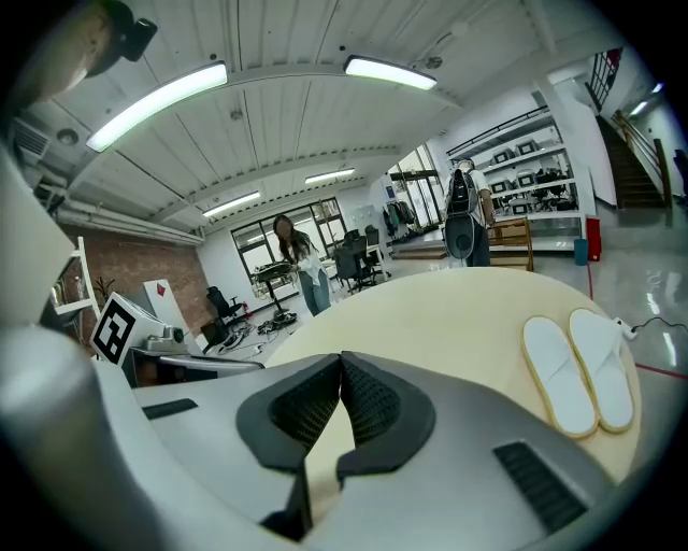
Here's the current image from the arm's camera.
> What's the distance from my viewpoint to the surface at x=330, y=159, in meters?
3.013 m
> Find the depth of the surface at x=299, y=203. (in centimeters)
464.1 cm
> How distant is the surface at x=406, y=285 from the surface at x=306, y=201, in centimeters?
472.2 cm
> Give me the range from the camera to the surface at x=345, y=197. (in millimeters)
4870 mm
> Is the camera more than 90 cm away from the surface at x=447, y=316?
no
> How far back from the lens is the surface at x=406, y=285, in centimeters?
73.2 cm
